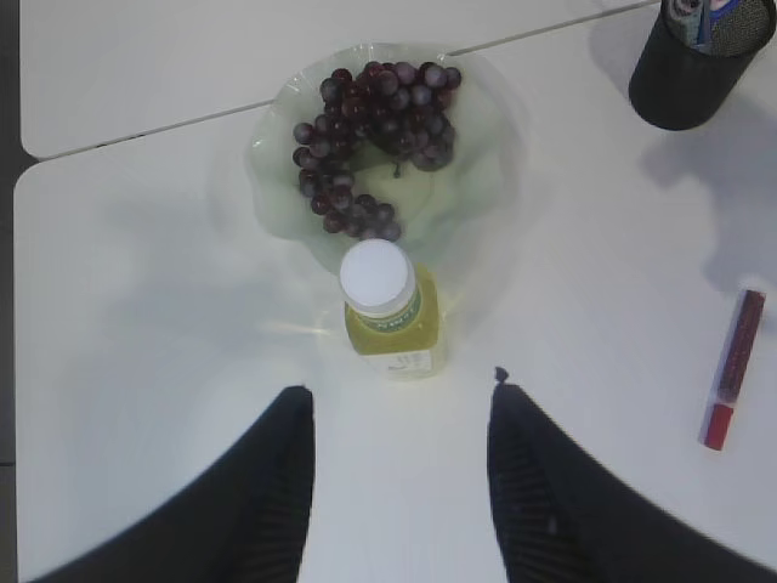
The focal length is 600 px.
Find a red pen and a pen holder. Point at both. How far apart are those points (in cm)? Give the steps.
Red pen: pixel (748, 321), depth ≈ 47.9 cm
Pen holder: pixel (678, 88), depth ≈ 49.4 cm
Offset across the image ≈ 19.6 cm
Depth offset = 49.4 - 47.9 = 1.5 cm
Total distance = sqrt(offset across the image^2 + depth offset^2) = sqrt(19.6^2 + 1.5^2) = 19.7 cm
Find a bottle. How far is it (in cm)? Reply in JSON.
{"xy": [392, 310], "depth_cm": 32.4}
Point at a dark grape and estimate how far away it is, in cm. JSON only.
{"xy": [319, 205], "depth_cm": 53.3}
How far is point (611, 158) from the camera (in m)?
0.542
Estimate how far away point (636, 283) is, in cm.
50.4
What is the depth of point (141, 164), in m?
0.605
